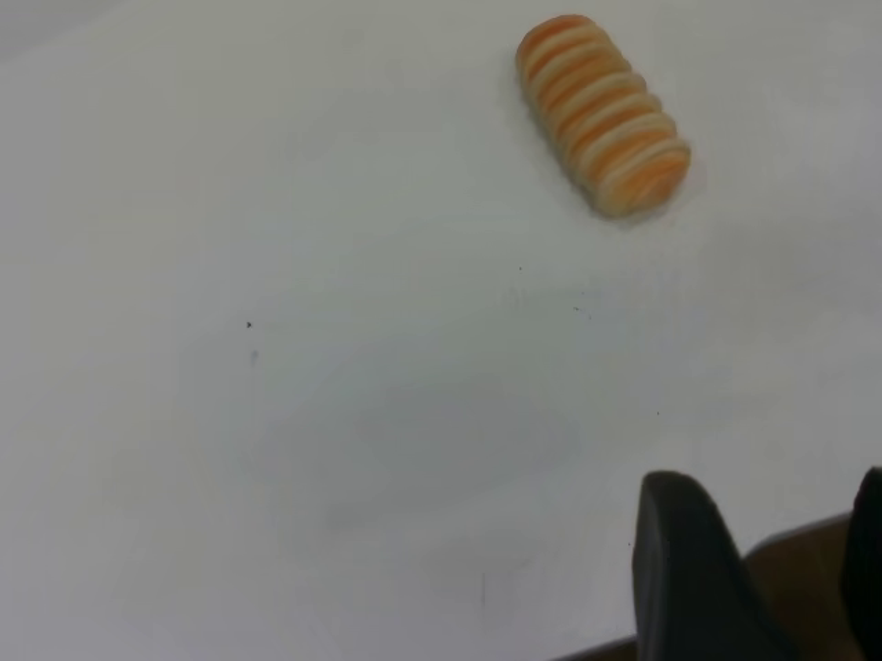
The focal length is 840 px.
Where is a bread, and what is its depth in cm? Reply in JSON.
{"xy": [604, 114], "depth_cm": 48.5}
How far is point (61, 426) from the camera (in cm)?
49.1
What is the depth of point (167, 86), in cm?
60.6
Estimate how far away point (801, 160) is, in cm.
50.1
